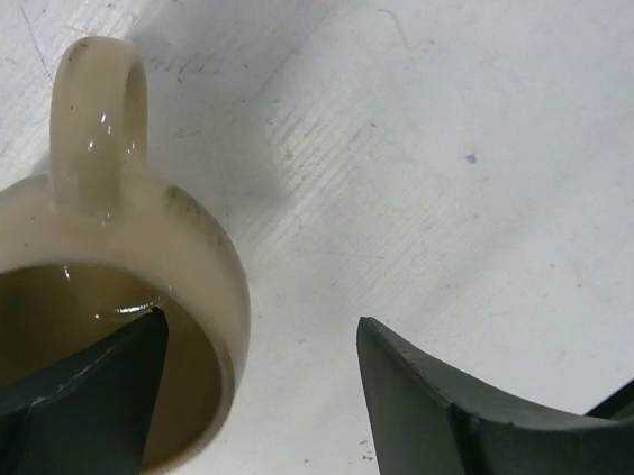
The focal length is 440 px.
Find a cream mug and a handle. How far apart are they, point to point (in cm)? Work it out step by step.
Cream mug: at (92, 241), depth ≈ 10.9 cm
Handle: at (98, 122), depth ≈ 10.6 cm
Difference across the image ≈ 2.9 cm
Depth difference = 10.9 - 10.6 = 0.3 cm
Total distance = sqrt(difference across the image^2 + depth difference^2) = sqrt(2.9^2 + 0.3^2) = 2.9 cm
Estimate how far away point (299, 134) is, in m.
0.186
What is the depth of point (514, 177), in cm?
21.1
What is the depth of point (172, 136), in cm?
17.8
